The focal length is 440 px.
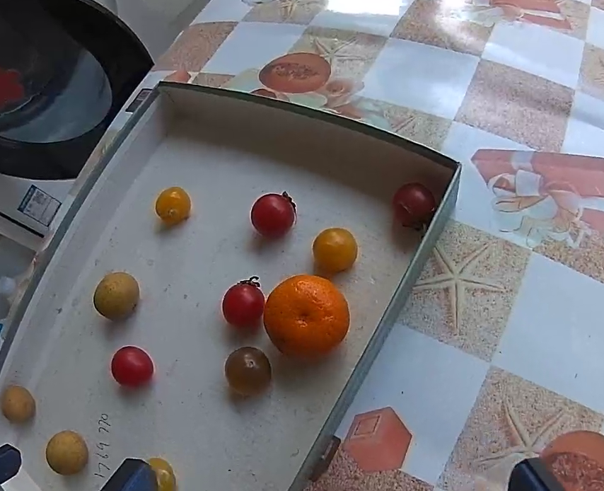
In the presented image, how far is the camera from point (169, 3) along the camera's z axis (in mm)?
1167

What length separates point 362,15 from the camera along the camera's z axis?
1.010 ft

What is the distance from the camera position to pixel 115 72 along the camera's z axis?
570 mm

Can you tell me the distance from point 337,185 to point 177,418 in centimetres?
15.7

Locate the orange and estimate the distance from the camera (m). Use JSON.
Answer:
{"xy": [305, 315], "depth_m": 0.182}

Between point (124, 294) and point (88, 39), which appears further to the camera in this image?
point (88, 39)

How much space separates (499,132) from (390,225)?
0.302ft

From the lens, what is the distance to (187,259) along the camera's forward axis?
0.253 m

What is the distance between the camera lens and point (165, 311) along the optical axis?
0.796ft

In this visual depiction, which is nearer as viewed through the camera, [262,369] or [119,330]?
[262,369]

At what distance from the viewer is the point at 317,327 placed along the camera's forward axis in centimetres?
18.0

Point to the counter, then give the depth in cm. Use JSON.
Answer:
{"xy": [541, 298], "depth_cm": 19.3}

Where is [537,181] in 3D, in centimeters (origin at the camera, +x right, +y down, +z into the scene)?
(13.0, -4.2, 21.8)

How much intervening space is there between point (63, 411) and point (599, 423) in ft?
1.030

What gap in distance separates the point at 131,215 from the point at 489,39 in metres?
0.277

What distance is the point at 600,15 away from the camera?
0.260 meters

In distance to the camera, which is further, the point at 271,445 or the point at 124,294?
the point at 124,294

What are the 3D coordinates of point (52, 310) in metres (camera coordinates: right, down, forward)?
(-0.175, 0.037, 0.267)

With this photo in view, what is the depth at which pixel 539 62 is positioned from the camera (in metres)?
0.251

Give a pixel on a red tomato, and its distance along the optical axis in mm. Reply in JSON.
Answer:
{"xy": [244, 306], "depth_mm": 211}
